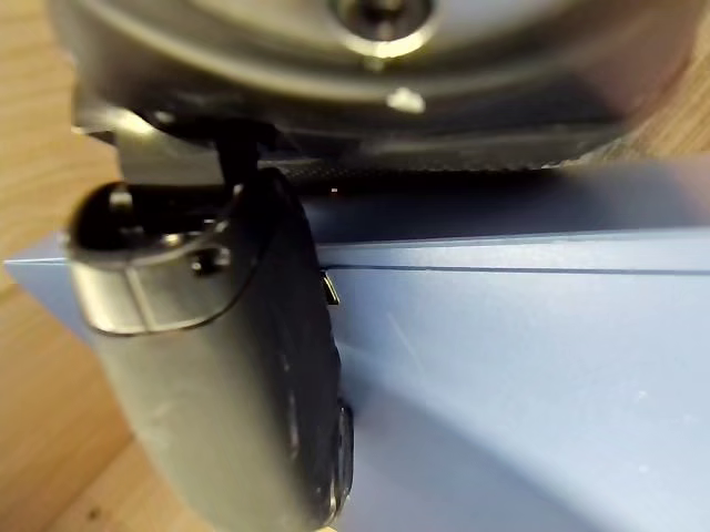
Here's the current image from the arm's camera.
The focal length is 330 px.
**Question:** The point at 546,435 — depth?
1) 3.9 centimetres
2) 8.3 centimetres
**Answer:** 2

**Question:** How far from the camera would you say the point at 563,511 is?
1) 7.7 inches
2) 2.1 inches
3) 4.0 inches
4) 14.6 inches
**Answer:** 3

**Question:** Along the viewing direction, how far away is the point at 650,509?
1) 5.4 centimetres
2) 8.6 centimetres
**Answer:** 2

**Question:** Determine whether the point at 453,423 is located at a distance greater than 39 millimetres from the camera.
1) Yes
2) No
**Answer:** 1

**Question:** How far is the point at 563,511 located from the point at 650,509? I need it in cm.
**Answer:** 2.3 centimetres

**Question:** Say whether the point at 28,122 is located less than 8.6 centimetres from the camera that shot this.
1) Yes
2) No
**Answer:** 2

